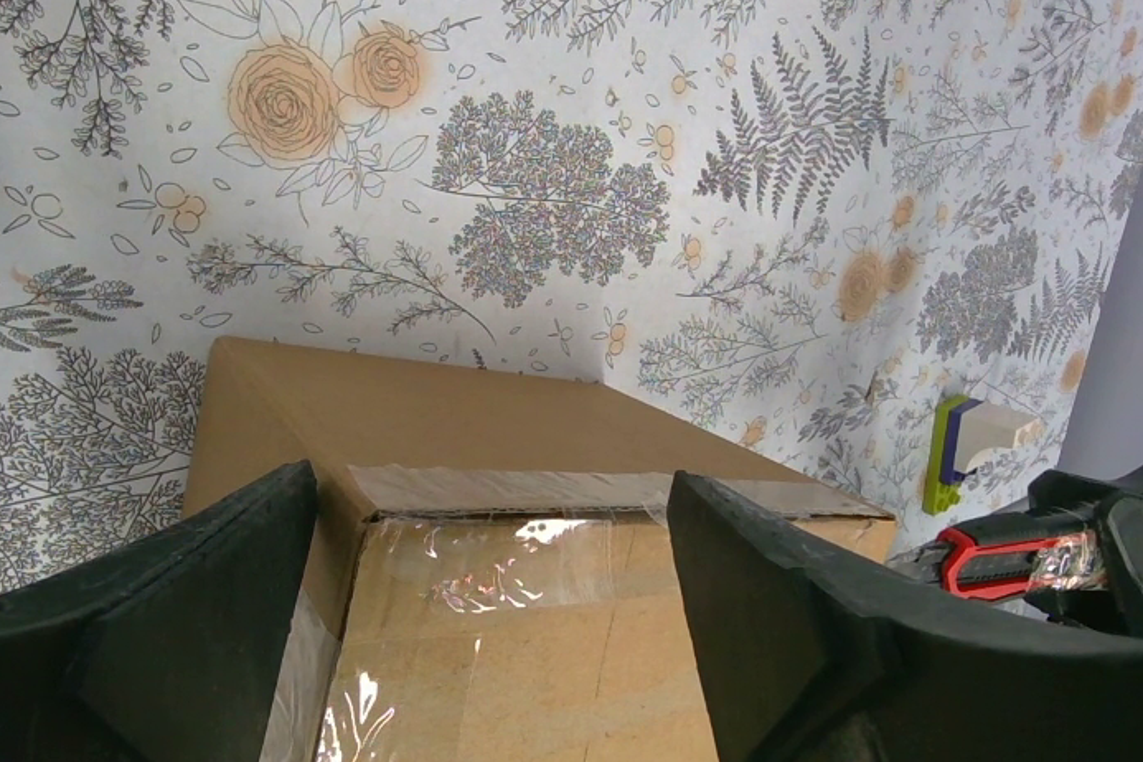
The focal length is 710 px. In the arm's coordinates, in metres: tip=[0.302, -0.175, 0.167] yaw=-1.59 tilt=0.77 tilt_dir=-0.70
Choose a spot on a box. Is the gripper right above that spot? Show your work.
Box: at (462, 454)
Where the gripper would land: (436, 448)
Gap right in the picture ~ 0.010 m
Gap up in the picture ~ -0.006 m
Picture right, in the arm's axes = (cos(yaw), sin(yaw)) = (cos(-1.59), sin(-1.59)) = (-0.019, -1.000)
Picture up, in the arm's axes = (-sin(yaw), cos(yaw)) = (1.000, -0.019)
Move = gap right * picture right + gap up * picture up = 0.010 * (-0.019, -1.000) + (-0.006) * (1.000, -0.019) = (-0.006, -0.010) m
Goal = tip + move = (0.302, -0.175) + (-0.006, -0.010) = (0.296, -0.185) m
Distance to move = sqrt((-0.006)**2 + (-0.010)**2) = 0.012 m
Lined up (within 0.02 m)? 0.012 < 0.02, so yes
